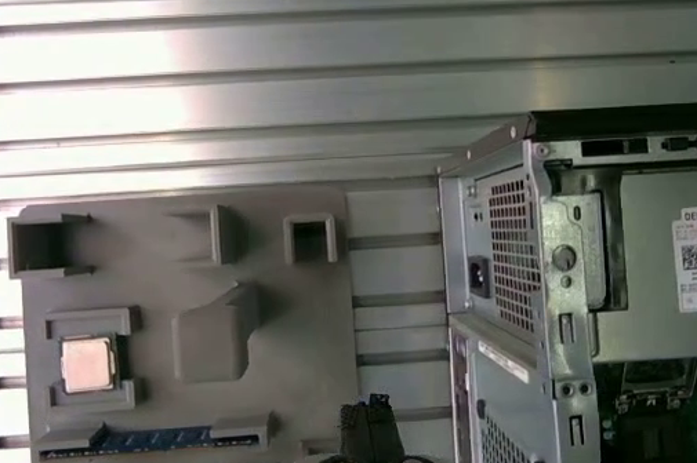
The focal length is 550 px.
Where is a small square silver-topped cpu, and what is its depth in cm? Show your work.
Pixel: (89, 356)
Edge pixels: (85, 338), (90, 390)
Size in the image = sqrt((90 - 85)^2 + (390 - 338)^2) = 52 px
True size: about 3.3 cm
Depth = focal length * true size / size in the image = 550 * 3.3 / 52 = 34.9 cm
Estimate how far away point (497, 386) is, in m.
0.27
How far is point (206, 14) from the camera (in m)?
0.38
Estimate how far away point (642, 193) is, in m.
0.22
